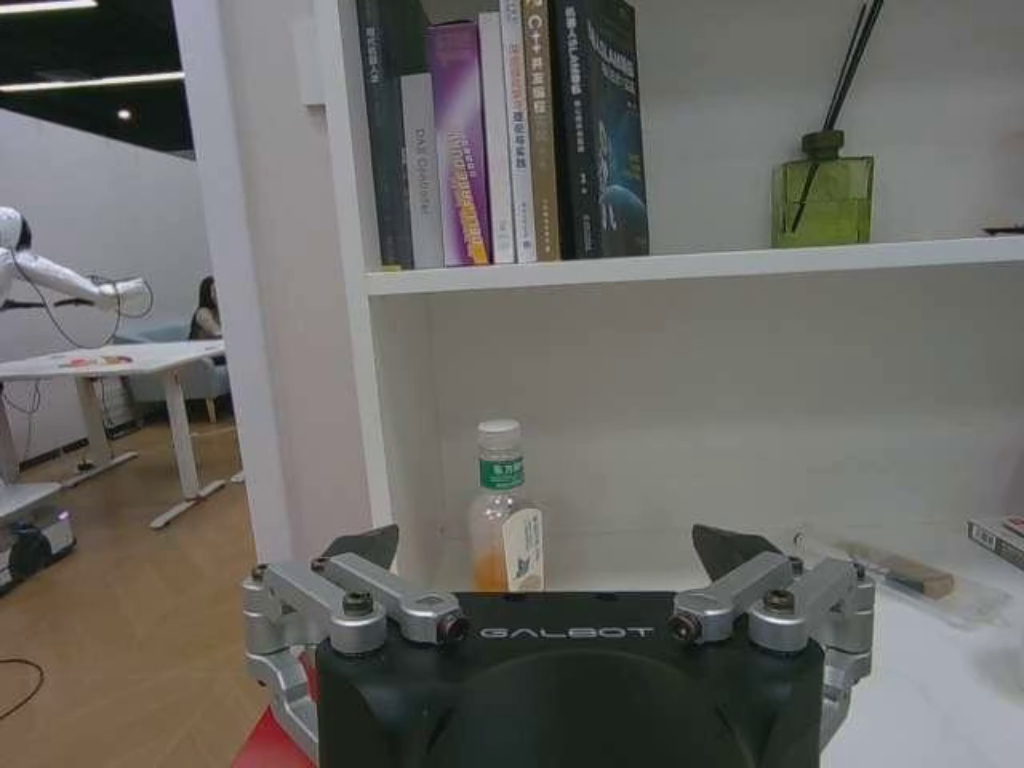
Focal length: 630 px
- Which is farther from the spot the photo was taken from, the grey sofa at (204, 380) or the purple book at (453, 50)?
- The grey sofa sits farther back.
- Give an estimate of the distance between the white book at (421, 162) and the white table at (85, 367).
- Straight line: 2.905 m.
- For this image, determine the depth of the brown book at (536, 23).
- That's 0.474 m.
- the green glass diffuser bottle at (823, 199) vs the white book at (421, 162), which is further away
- That's the green glass diffuser bottle.
